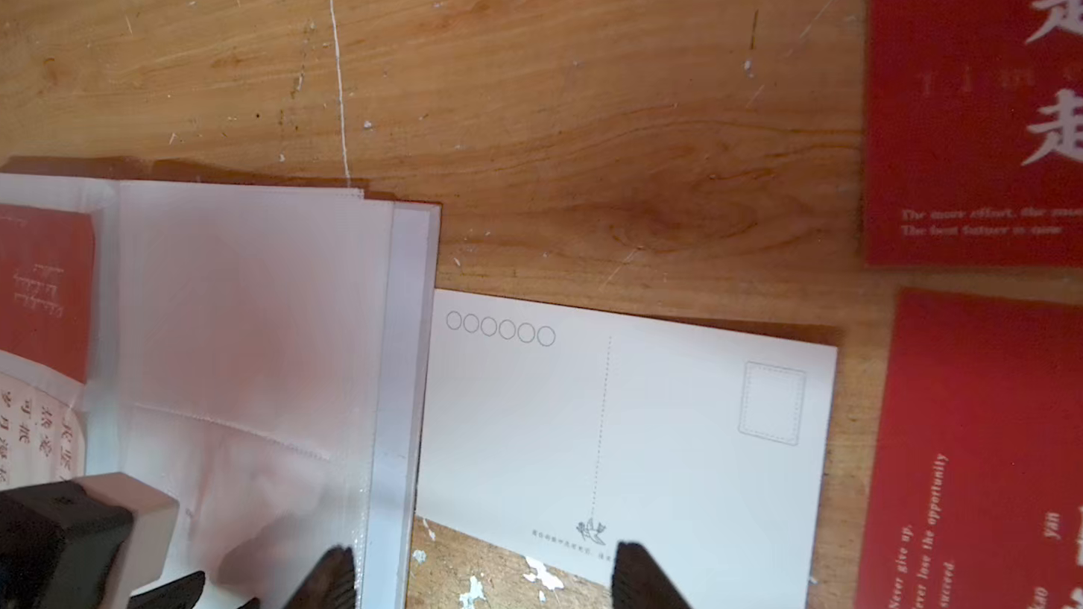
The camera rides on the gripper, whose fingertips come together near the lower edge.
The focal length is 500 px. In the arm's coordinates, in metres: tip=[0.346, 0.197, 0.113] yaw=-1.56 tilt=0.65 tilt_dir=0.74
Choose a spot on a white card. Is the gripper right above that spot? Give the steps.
White card: pixel (638, 457)
Going straight down, the gripper lands at: (610, 444)
Offset right in the image: about 0.009 m
Offset up in the image: about -0.003 m
Image right, in the arm's axes = (cos(yaw), sin(yaw)) = (cos(-1.56), sin(-1.56)) = (0.011, -1.000)
Image up, in the arm's axes = (-sin(yaw), cos(yaw)) = (1.000, 0.011)
Move = offset right * image right + offset up * image up = 0.009 * (0.011, -1.000) + (-0.003) * (1.000, 0.011) = (-0.003, -0.009) m
Target = tip + move = (0.346, 0.197) + (-0.003, -0.009) = (0.343, 0.188) m
Length of the move = sqrt((-0.003)^2 + (-0.009)^2) = 0.009 m
Lined up (within 0.02 m)? 0.009 < 0.02, so yes
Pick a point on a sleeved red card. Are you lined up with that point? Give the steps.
Sleeved red card: pixel (38, 285)
Going straight down, the gripper lands at: (610, 444)
Offset right in the image: about -0.363 m
Offset up in the image: about 0.052 m
Image right, in the arm's axes = (cos(yaw), sin(yaw)) = (cos(-1.56), sin(-1.56)) = (0.011, -1.000)
Image up, in the arm's axes = (-sin(yaw), cos(yaw)) = (1.000, 0.011)
Move = offset right * image right + offset up * image up = -0.363 * (0.011, -1.000) + 0.052 * (1.000, 0.011) = (0.048, 0.364) m
Target = tip + move = (0.346, 0.197) + (0.048, 0.364) = (0.394, 0.561) m
Length of the move = sqrt(0.048^2 + 0.364^2) = 0.367 m
Lined up (within 0.02 m)? 0.367 >= 0.02, so no
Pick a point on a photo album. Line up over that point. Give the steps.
Photo album: pixel (250, 317)
Going straight down, the gripper lands at: (610, 444)
Offset right in the image: about -0.183 m
Offset up in the image: about 0.038 m
Image right, in the arm's axes = (cos(yaw), sin(yaw)) = (cos(-1.56), sin(-1.56)) = (0.011, -1.000)
Image up, in the arm's axes = (-sin(yaw), cos(yaw)) = (1.000, 0.011)
Move = offset right * image right + offset up * image up = -0.183 * (0.011, -1.000) + 0.038 * (1.000, 0.011) = (0.036, 0.183) m
Target = tip + move = (0.346, 0.197) + (0.036, 0.183) = (0.382, 0.380) m
Length of the move = sqrt(0.036^2 + 0.183^2) = 0.187 m
Lined up before moving (within 0.02 m)? 0.187 >= 0.02, so no
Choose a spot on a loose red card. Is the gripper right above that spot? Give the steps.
Loose red card: pixel (1040, 472)
Going straight down, the gripper lands at: (610, 444)
Offset right in the image: about 0.112 m
Offset up in the image: about 0.007 m, ignoring height (the point only appears below the landing spot because of the viewpoint)
Image right, in the arm's axes = (cos(yaw), sin(yaw)) = (cos(-1.56), sin(-1.56)) = (0.011, -1.000)
Image up, in the arm's axes = (-sin(yaw), cos(yaw)) = (1.000, 0.011)
Move = offset right * image right + offset up * image up = 0.112 * (0.011, -1.000) + 0.007 * (1.000, 0.011) = (0.008, -0.112) m
Target = tip + move = (0.346, 0.197) + (0.008, -0.112) = (0.354, 0.085) m
Length of the move = sqrt(0.008^2 + (-0.112)^2) = 0.112 m
Lined up (within 0.02 m)? 0.112 >= 0.02, so no
